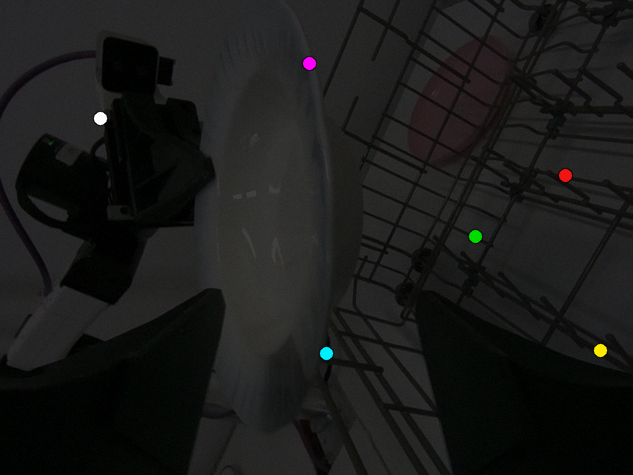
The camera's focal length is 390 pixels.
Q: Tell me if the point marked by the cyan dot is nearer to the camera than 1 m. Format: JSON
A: {"answer": true}
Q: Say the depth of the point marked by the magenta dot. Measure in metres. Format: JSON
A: {"answer_m": 0.13}
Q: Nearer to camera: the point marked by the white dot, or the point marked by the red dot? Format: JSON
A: {"answer": "point marked by the red dot"}
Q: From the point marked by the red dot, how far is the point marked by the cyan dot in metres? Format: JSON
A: {"answer_m": 0.47}
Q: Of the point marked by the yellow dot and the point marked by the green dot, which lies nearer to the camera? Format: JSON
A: {"answer": "point marked by the yellow dot"}
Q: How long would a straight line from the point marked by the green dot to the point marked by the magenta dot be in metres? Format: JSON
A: {"answer_m": 0.39}
